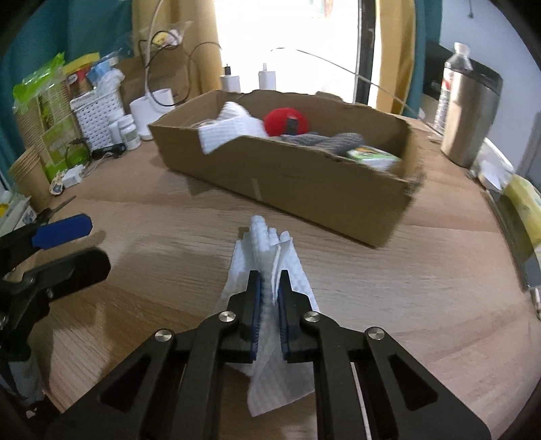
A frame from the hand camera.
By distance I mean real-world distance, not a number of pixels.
pixel <188, 116> ↔ pixel <273, 249> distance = 21.8 cm
point-to-point distance pixel <362, 206>–pixel <134, 162> = 31.6 cm
3D dist pixel <308, 388> to pixel <319, 255> = 9.3 cm
pixel <319, 255> range from camera = 14.8 cm
range to pixel <273, 249> = 12.5 cm
